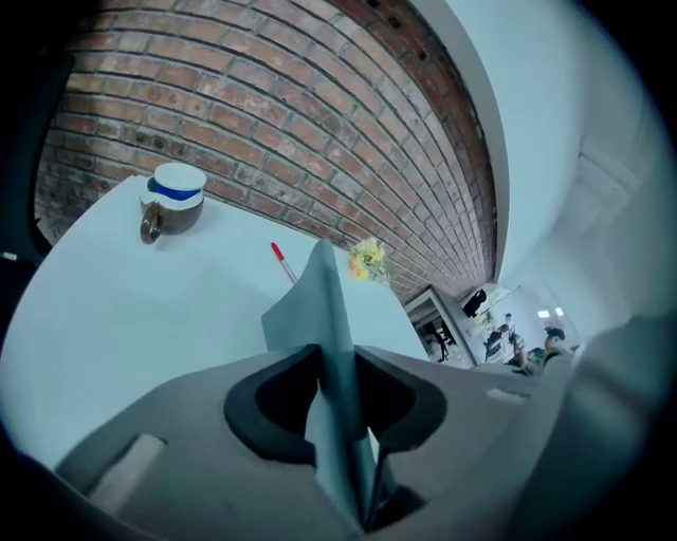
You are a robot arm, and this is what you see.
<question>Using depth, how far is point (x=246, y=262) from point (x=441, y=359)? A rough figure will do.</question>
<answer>326 cm.</answer>
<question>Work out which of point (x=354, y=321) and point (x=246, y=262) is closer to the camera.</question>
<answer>Point (x=246, y=262).</answer>
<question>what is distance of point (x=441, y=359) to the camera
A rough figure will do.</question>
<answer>224 cm.</answer>
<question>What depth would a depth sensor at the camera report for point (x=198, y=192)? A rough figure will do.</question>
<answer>18 cm.</answer>
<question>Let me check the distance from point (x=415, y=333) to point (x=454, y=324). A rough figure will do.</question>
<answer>91 cm.</answer>
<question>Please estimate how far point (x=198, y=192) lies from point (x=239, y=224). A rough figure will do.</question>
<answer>12 cm.</answer>
